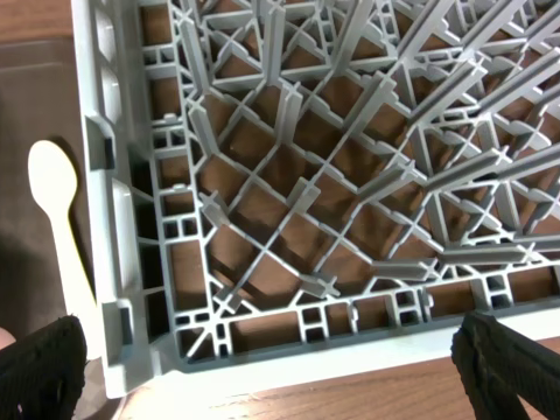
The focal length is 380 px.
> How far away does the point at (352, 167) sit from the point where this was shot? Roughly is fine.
297 mm.
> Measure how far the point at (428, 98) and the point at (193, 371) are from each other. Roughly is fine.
240 mm.
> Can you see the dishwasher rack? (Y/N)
Y.
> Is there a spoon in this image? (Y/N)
Y.
